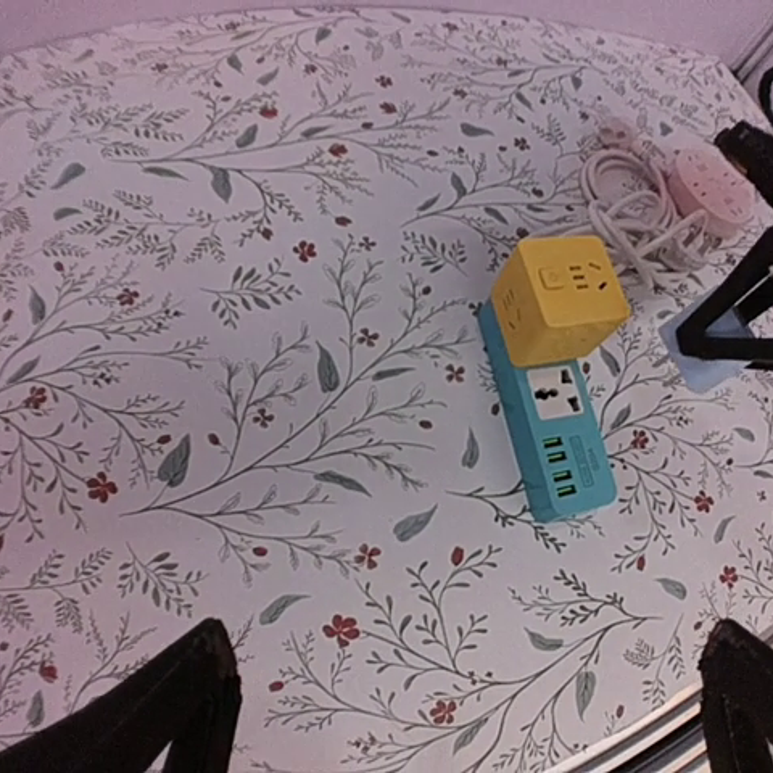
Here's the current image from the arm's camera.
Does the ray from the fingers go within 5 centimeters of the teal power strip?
No.
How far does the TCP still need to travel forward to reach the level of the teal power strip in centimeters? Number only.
24.1
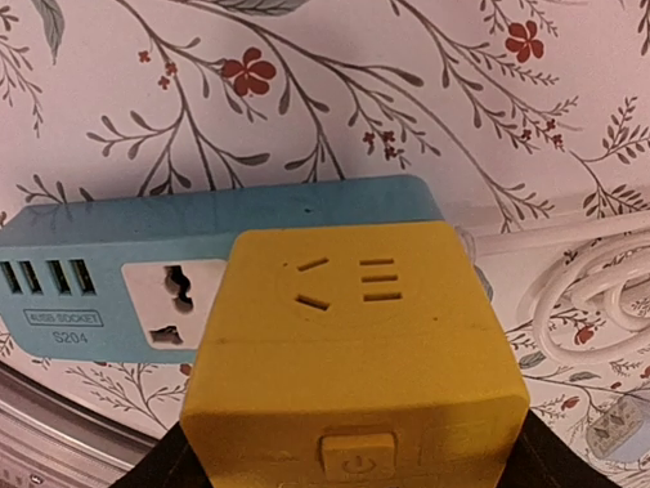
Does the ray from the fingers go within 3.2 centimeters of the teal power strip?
No.
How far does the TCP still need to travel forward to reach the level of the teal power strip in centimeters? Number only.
3.1
